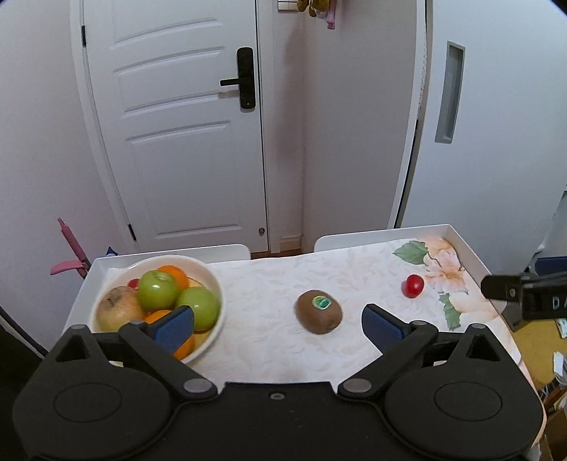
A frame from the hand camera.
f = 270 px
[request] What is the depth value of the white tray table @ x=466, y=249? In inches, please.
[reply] 15.9
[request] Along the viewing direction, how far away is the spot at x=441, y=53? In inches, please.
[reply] 13.0
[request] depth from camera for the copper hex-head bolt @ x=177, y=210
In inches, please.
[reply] not in view
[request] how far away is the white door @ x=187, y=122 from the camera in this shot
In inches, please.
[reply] 42.3
